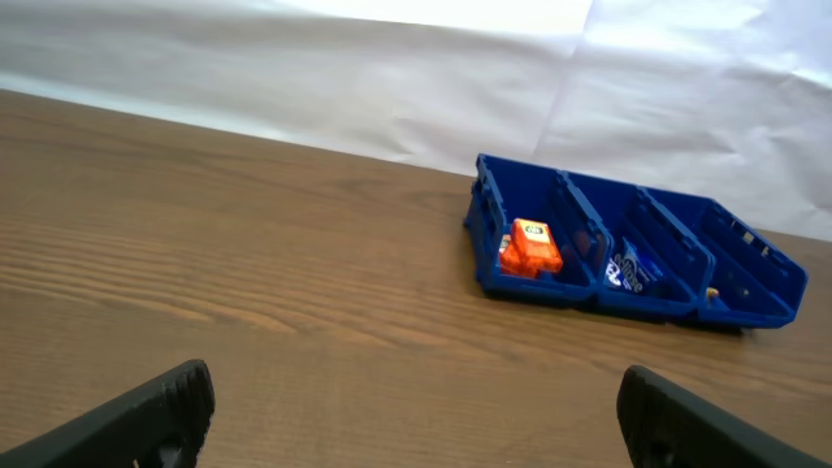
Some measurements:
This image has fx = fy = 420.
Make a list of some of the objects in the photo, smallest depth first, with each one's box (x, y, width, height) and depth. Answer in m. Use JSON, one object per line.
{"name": "orange box", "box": [499, 234, 39, 44], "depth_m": 0.399}
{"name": "orange box", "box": [511, 218, 52, 55], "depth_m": 0.403}
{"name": "blue plastic bin", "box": [649, 188, 158, 140], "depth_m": 0.418}
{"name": "dark blue snack package", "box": [604, 238, 66, 60], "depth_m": 0.443}
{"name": "blue plastic bin", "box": [465, 155, 145, 149], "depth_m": 0.505}
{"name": "blue plastic bin", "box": [568, 173, 146, 147], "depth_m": 0.512}

